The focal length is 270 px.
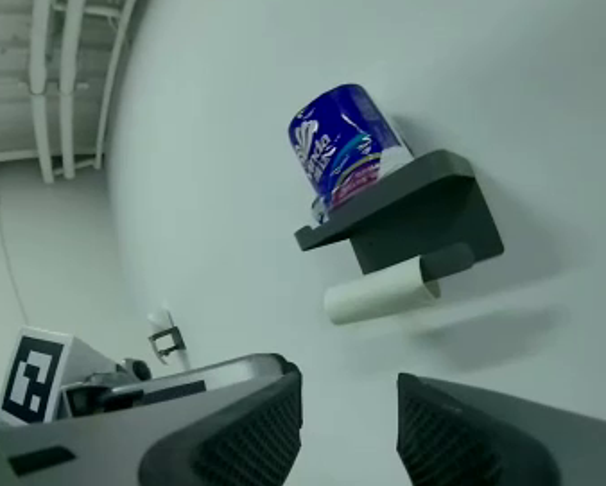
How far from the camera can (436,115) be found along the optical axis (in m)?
0.23

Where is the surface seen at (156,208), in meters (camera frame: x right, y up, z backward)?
(-0.527, 0.120, -0.939)

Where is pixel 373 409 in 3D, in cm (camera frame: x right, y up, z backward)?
(9.9, -25.2, -36.0)

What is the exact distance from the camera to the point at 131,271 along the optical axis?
1569 millimetres

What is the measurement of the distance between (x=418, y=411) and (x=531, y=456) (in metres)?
0.05

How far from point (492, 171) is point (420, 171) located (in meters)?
0.10

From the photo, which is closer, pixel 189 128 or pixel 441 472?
pixel 441 472

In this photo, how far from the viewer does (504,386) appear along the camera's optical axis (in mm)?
218

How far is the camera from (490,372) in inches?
9.04

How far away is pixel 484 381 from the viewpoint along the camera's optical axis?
0.23 metres

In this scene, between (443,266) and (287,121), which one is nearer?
(443,266)

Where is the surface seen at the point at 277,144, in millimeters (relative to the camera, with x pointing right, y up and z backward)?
(-43, 153, -412)

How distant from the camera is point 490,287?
221mm

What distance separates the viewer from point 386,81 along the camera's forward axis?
26.2 cm

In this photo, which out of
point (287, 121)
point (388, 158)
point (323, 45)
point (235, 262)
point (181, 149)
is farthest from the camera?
point (181, 149)

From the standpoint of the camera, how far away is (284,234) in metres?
0.43

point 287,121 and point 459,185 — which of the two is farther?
point 287,121

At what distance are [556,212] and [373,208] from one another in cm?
16.1

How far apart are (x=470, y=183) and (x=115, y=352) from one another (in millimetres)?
2198

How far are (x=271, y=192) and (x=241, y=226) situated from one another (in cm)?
12.2

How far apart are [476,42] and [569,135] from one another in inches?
4.82

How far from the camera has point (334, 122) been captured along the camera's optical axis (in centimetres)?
22.0

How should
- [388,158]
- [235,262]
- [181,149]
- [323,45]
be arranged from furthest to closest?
[181,149], [235,262], [323,45], [388,158]
